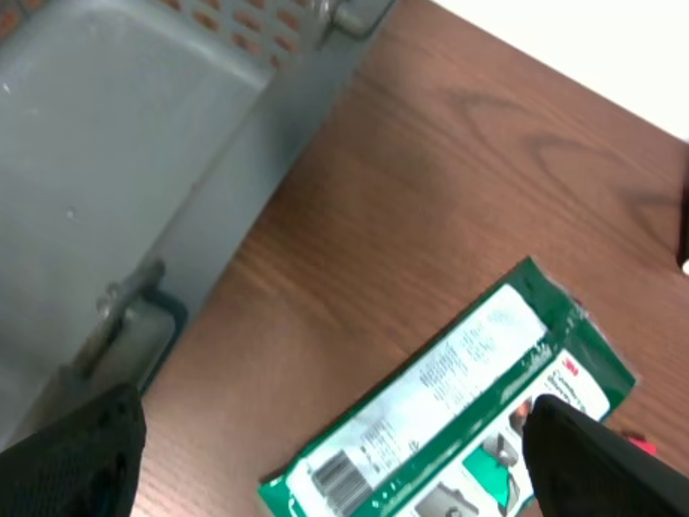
From the jaws, how far left or right is the green packet? Use inches. No need to be exact.
right 3 inches
Vertically, in the gripper's view, how far is the green packet from the jaws' center line? Use inches. No need to be exact.
down 9 inches
How far in the gripper's pointing direction does the green packet lie beyond the fingertips? Use inches. No need to be exact.
7 inches
